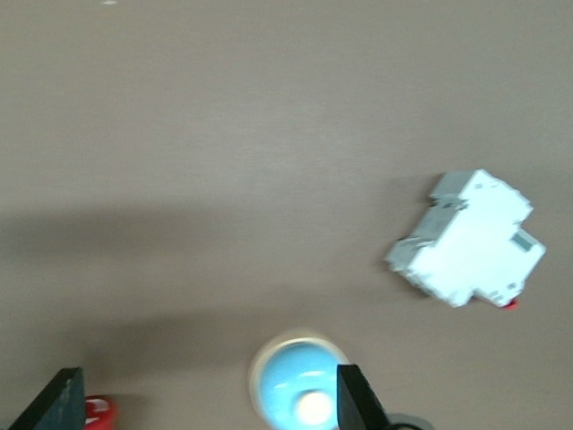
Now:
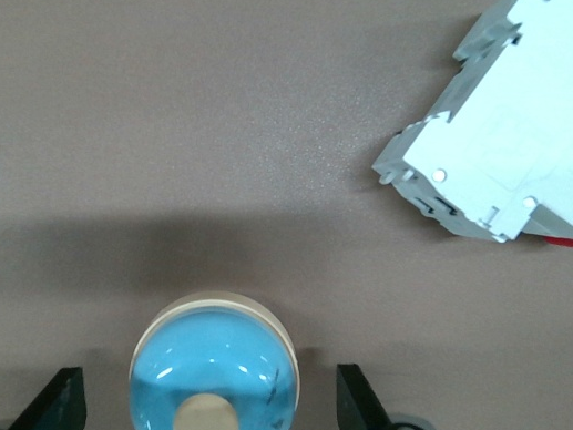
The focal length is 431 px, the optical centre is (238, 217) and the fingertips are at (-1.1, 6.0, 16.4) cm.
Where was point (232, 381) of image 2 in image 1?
[321, 383]
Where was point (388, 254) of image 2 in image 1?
[392, 306]
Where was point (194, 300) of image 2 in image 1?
[285, 338]
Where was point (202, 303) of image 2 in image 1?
[293, 340]
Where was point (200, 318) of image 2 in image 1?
[295, 349]
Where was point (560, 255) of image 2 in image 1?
[482, 310]
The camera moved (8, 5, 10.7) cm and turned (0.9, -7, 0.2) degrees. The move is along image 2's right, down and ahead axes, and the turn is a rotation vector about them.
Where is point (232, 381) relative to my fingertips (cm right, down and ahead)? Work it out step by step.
In image 1: (321, 383)
Lens distortion: small
Without the rotation = (321, 383) rotated by (-0.9, 7, -0.2) degrees = (379, 396)
Disparity in x = 379 - 232 = 147 px
Pixels from centre = 379 - 238 = 141 px
Depth = (focal length · move right - pixels from centre · move ahead) / disparity = (431 · 8 - 141 · 10.7) / 147 = (3448 - 1508.7) / 147 = 1939.3 / 147 = 13.2 cm
Right of the camera = (x - centre x) · depth / focal length = (232 - 238) · 13.2 / 431 = -0.2 cm
Down from the camera = (y - centre y) · depth / focal length = (381 - 217) · 13.2 / 431 = 5.0 cm
From the fingertips = (right, down, depth) - fingertips = (-0.2, 5.0, 13.2) - (-1.1, 6.0, 16.4) = (0.9, -1.0, -3.2) cm
Would closing now pinch that exact spot? maybe
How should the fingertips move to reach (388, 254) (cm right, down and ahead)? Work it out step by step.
In image 1: (392, 306)
Lens distortion: small
Without the rotation = (392, 306) rotated by (-0.9, 7, -0.2) degrees = (455, 317)
Disparity in x = 455 - 388 = 67 px
Pixels from centre = 455 - 238 = 217 px
Depth = (focal length · move right - pixels from centre · move ahead) / disparity = (431 · 8 - 217 · 10.7) / 67 = (3448 - 2321.9) / 67 = 1126.1 / 67 = 16.8 cm
Right of the camera = (x - centre x) · depth / focal length = (388 - 238) · 16.8 / 431 = 5.8 cm
Down from the camera = (y - centre y) · depth / focal length = (254 - 217) · 16.8 / 431 = 1.4 cm
From the fingertips = (right, down, depth) - fingertips = (5.8, 1.4, 16.8) - (-1.1, 6.0, 16.4) = (6.9, -4.6, 0.4) cm
Would closing now pinch that exact spot? no
